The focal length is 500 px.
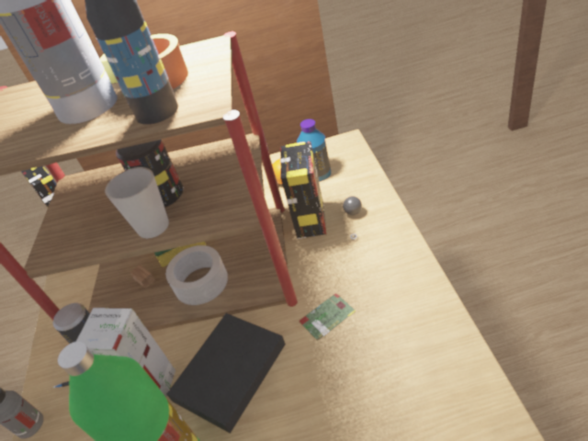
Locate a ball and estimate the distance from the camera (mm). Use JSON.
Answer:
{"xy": [352, 205], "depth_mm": 991}

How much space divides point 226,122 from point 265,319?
392mm

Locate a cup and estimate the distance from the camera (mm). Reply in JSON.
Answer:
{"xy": [140, 205], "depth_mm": 725}

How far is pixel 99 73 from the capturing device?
0.676m

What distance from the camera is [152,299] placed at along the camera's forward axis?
37.25 inches

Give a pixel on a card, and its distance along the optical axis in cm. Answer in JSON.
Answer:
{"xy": [326, 316], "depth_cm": 85.4}

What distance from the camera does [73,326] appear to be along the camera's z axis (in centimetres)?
77.6

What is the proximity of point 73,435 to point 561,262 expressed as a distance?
5.813ft

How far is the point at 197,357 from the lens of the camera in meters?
0.811

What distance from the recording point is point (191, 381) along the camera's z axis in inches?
30.79

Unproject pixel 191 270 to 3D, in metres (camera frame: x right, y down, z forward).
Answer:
(-0.201, 0.098, 0.974)

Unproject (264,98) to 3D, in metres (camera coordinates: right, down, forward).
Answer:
(-0.089, -0.361, 1.474)

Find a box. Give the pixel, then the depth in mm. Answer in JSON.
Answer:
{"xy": [302, 189], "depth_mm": 911}

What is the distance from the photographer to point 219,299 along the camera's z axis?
0.913 metres

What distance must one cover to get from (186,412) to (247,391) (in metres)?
0.108

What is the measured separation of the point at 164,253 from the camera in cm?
98.4

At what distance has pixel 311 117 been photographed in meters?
1.550

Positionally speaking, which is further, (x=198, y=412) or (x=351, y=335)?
(x=351, y=335)

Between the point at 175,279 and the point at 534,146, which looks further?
the point at 534,146

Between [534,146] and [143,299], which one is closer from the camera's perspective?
[143,299]

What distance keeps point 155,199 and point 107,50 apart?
0.769 feet
